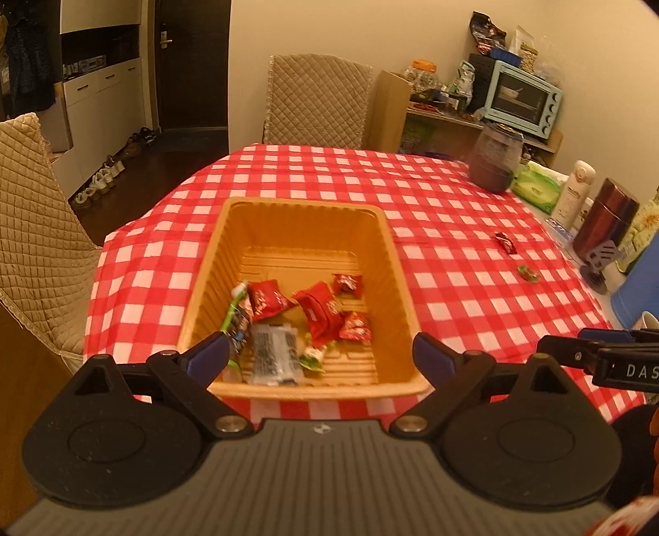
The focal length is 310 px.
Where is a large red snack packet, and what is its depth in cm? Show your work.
Position in the image: (316, 300)
Edge pixels: (309, 287), (331, 340)
Span in the image = √((331 - 309)² + (340 - 287)²) = 57 px
Physical span ≈ 6.1 cm
Depth = focal length · physical span / span in the image = 310 · 6.1 / 57 = 33.2 cm
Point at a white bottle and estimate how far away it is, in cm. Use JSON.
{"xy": [577, 186], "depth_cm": 51.8}
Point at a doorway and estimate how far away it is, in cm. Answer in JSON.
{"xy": [190, 32], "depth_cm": 217.2}
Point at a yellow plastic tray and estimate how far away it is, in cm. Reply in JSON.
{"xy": [291, 243], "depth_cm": 42.9}
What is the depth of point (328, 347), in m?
0.317
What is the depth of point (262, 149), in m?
0.699
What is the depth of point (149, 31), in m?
2.004
